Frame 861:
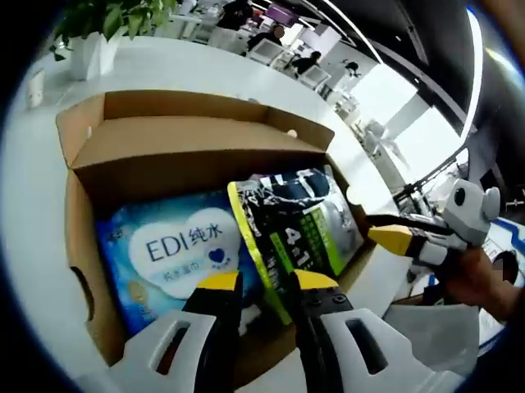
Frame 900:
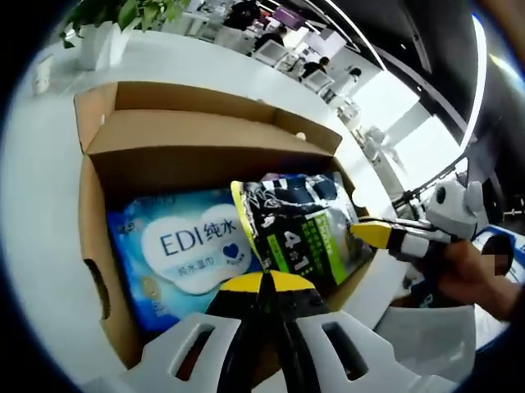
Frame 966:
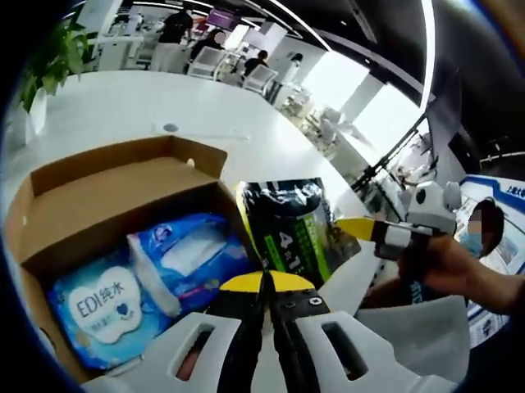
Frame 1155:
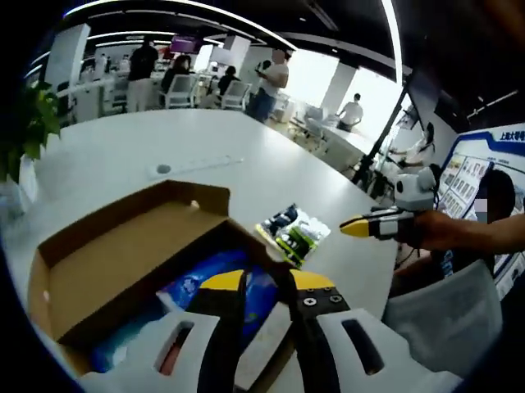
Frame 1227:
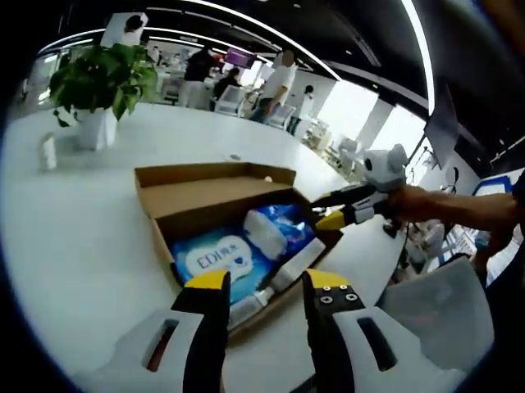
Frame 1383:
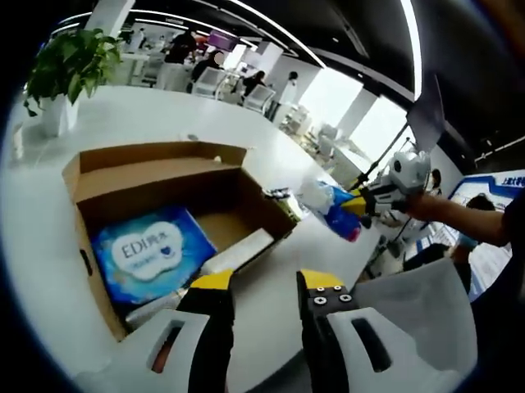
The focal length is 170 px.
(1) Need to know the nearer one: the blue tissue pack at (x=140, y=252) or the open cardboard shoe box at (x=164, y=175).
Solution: the blue tissue pack
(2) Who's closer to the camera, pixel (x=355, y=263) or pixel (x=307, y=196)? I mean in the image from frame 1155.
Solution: pixel (x=355, y=263)
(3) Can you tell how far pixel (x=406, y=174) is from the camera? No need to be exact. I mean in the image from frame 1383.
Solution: roughly 23 cm
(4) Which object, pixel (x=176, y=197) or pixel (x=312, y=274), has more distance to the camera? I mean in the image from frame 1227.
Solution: pixel (x=176, y=197)
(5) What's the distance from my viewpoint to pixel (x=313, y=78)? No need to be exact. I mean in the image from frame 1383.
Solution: roughly 470 cm
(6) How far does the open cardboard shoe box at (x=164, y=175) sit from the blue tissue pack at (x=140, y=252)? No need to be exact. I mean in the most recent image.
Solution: roughly 12 cm
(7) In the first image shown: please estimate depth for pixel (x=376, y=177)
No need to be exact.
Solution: roughly 68 cm
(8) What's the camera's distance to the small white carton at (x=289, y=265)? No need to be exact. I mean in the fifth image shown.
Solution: roughly 24 cm
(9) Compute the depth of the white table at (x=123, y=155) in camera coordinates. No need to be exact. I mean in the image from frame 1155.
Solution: roughly 36 cm
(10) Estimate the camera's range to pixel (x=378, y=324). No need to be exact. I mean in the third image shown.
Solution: roughly 23 cm
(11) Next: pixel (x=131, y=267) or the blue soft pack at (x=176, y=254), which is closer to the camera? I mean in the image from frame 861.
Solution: pixel (x=131, y=267)
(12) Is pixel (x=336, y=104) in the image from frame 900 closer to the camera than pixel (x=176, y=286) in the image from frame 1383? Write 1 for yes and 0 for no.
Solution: 0
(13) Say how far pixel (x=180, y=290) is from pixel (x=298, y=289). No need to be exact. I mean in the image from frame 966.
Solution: roughly 11 cm
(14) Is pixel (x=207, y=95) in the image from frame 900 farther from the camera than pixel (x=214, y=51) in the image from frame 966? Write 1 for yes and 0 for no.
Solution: 0
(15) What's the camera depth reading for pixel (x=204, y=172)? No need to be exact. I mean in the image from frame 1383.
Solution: roughly 26 cm
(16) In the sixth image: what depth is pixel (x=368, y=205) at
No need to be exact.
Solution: roughly 27 cm
